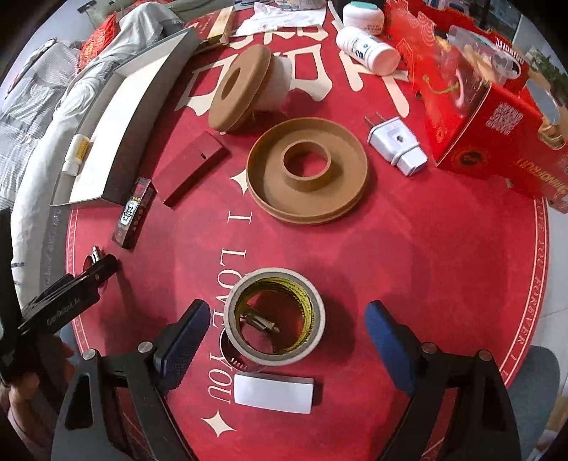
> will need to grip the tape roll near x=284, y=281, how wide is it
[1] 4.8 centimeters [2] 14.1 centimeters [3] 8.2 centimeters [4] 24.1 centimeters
1
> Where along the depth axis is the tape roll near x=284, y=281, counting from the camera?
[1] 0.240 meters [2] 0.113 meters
2
